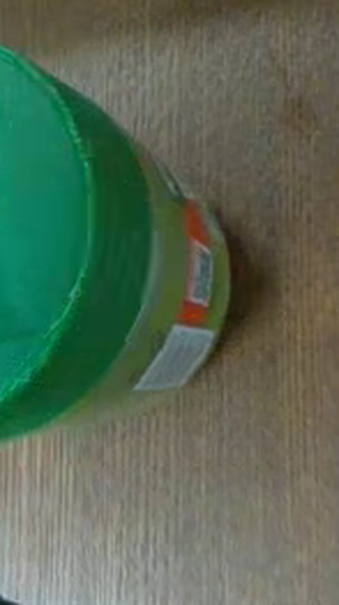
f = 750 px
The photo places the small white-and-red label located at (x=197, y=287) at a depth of 0.16 m.
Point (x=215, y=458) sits 0.19 m from the camera.
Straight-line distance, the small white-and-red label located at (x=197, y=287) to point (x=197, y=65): 0.07 m.
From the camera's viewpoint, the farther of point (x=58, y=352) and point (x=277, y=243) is point (x=277, y=243).
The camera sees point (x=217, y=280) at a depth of 0.17 m.
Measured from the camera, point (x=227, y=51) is 0.19 m away.
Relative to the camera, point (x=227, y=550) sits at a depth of 0.18 m.
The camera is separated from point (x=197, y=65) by 0.20 m.
